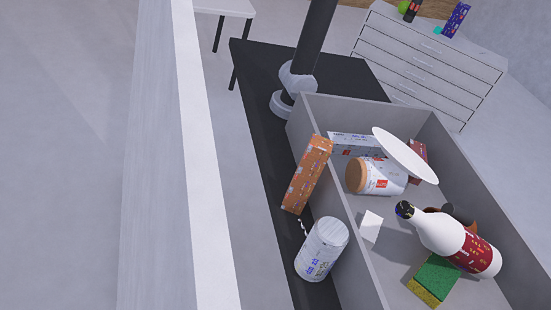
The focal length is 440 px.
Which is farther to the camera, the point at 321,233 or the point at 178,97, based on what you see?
the point at 321,233

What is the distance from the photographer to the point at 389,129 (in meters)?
1.22

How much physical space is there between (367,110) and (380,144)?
194 millimetres

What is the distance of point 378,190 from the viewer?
3.312 ft

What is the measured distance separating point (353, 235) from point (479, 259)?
28.4 cm

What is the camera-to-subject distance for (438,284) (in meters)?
0.86

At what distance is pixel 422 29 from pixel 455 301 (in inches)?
80.22

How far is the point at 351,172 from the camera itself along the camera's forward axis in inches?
40.47

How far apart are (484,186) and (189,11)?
849 millimetres

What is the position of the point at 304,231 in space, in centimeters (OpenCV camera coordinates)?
(6.0, 15.6, 90.5)

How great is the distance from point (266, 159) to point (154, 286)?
2.231ft

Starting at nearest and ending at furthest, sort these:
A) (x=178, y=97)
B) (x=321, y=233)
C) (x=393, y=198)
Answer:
(x=178, y=97)
(x=321, y=233)
(x=393, y=198)

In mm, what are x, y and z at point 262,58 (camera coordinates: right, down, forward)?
(-40, -305, 1393)

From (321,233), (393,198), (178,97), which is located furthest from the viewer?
(393,198)

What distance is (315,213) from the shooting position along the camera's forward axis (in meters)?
0.94

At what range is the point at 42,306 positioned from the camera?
1314 millimetres

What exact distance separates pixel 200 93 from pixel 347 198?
753 millimetres

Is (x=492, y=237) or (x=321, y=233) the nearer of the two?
(x=321, y=233)

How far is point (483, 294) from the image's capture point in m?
0.92

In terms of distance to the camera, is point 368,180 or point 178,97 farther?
point 368,180

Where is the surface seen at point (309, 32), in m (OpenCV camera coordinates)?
(0.079, -0.287, 1.041)

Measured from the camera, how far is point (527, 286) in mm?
888

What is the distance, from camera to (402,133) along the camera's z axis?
1243 millimetres
